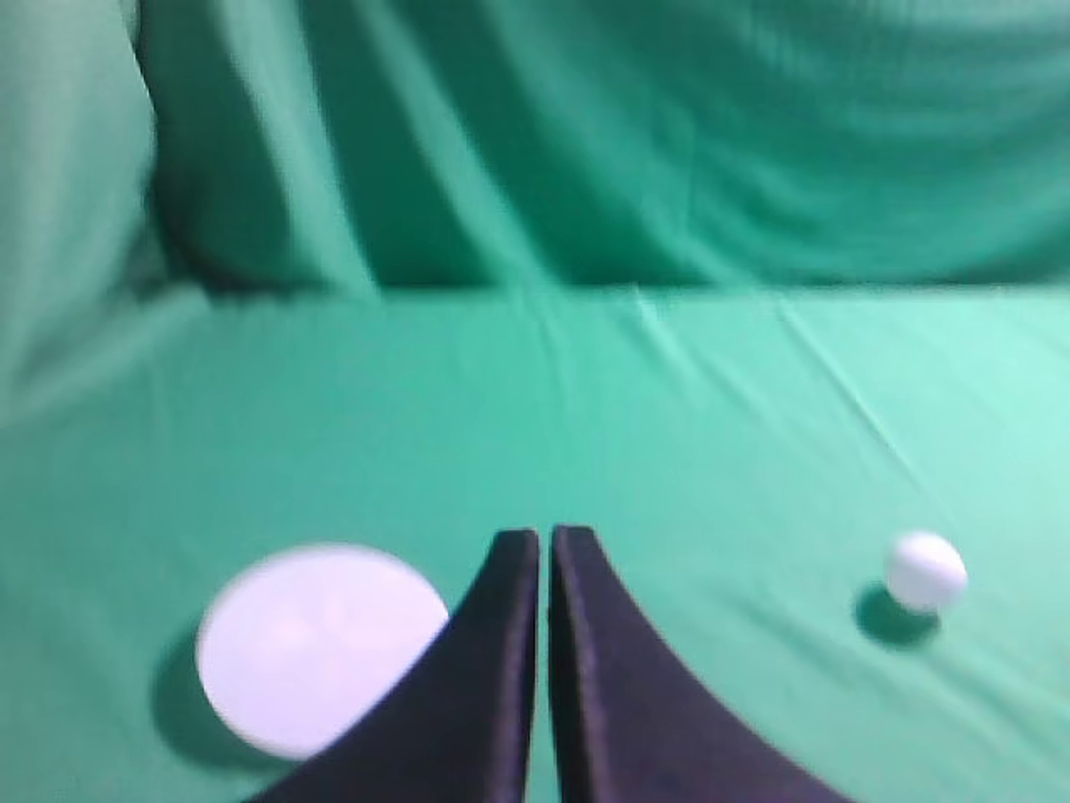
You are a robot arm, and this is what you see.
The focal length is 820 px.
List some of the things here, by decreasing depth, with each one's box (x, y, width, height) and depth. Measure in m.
1. white ball: [886, 532, 82, 82]; 0.425 m
2. white round plate: [196, 545, 252, 215]; 0.398 m

